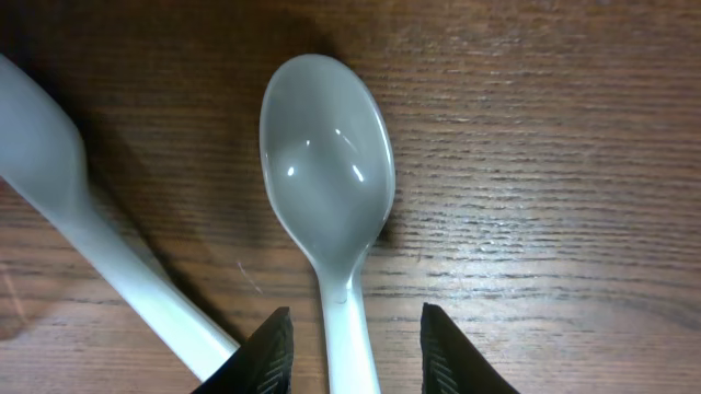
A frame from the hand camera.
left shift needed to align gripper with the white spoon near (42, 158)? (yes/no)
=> Yes.
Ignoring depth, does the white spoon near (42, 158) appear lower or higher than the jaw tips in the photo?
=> Higher.
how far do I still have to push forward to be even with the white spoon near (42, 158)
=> 0.4 in.
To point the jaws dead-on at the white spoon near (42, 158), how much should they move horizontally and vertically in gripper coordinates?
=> 2.9 in to the left and 1.7 in up.
